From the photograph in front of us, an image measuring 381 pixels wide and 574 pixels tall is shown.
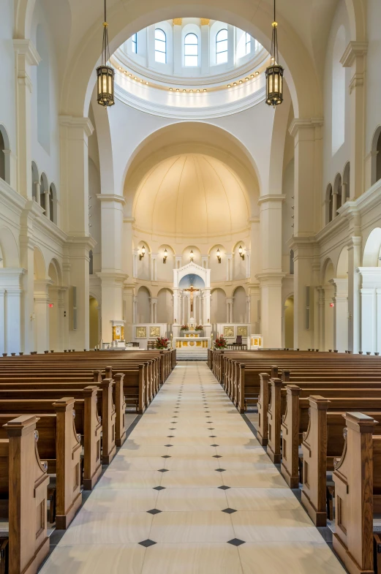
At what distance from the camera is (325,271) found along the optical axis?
16.9m

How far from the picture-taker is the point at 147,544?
11.2 feet

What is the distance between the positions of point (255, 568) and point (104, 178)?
2224 centimetres

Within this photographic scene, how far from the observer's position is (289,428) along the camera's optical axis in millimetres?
4668

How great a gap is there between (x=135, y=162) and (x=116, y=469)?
23315 millimetres

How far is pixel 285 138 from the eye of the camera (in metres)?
23.7

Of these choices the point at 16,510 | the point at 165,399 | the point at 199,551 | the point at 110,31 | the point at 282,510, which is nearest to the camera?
the point at 16,510

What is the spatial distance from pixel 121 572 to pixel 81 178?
52.2 feet

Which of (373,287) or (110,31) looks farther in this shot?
(110,31)

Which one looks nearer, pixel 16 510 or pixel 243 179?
pixel 16 510

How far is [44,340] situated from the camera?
15750 millimetres

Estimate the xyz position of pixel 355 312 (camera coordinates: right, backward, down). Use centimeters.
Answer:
(418, -1236, 65)

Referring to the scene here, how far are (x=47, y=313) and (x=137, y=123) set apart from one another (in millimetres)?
12269

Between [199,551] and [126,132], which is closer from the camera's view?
[199,551]

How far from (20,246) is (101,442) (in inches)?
316

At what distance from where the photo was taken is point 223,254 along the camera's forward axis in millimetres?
31203

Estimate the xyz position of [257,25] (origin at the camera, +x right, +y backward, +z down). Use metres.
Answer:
(2.31, -16.70, -8.96)

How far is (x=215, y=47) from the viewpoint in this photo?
85.4 feet

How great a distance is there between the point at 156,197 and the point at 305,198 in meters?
14.4

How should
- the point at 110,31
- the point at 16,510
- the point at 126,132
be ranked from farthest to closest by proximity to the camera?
the point at 126,132 → the point at 110,31 → the point at 16,510

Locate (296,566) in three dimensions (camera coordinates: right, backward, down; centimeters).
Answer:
(68, -312, 179)

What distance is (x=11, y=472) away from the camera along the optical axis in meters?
2.77

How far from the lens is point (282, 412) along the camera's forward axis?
550cm
